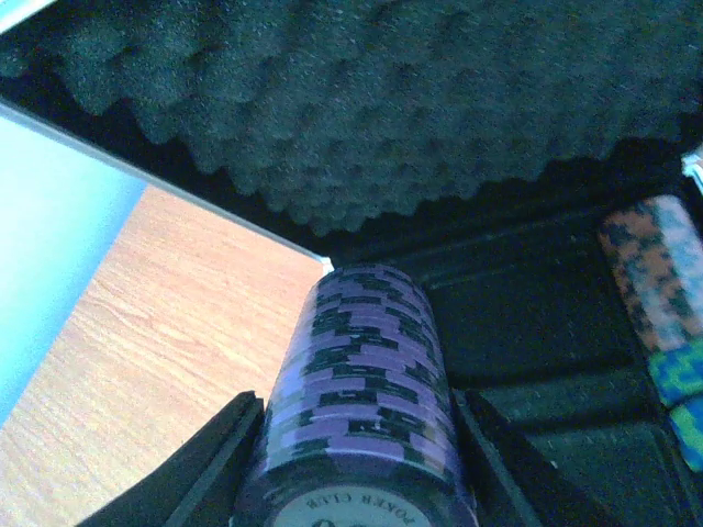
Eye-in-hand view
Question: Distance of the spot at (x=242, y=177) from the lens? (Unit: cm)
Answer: The spot at (x=242, y=177) sits about 17.0 centimetres away.

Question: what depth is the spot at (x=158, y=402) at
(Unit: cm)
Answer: Its depth is about 32.3 centimetres.

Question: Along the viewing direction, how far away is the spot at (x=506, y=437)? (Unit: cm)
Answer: 7.1 centimetres or so.

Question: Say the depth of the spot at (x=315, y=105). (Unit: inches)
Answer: The depth is 5.5 inches.

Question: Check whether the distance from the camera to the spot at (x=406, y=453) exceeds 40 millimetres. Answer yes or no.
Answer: Yes

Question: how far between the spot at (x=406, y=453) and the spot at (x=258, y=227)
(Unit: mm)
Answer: Straight line: 148 millimetres.

